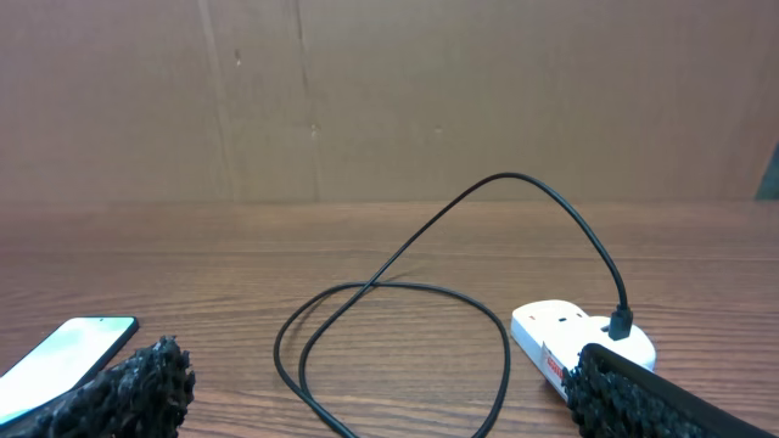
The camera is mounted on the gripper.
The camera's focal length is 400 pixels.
What forward advance puts the fingertips level with the phone at [61, 365], in m? Roughly is fine.
Answer: 0.18 metres
By how much, and which way, is the phone at [61, 365] off to the side of the gripper, in m? Roughly is fine.
Answer: 0.28 metres left
in my own camera frame should I move up or down so I'm pointing straight at the phone at [61, 365]
Answer: Down
